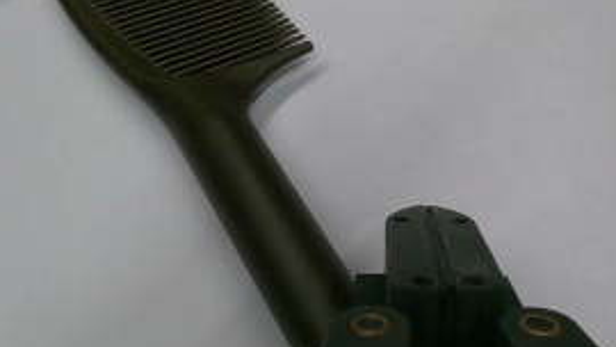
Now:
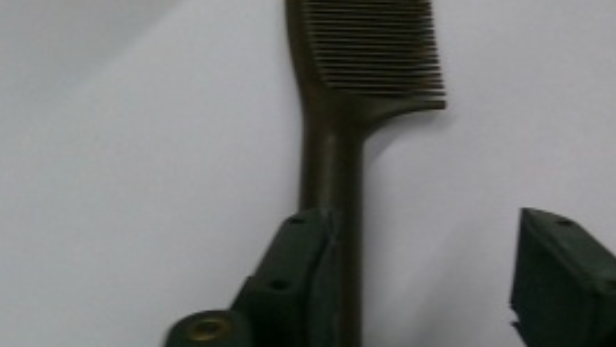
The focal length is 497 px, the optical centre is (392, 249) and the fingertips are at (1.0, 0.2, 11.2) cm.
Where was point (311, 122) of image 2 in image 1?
[176, 116]
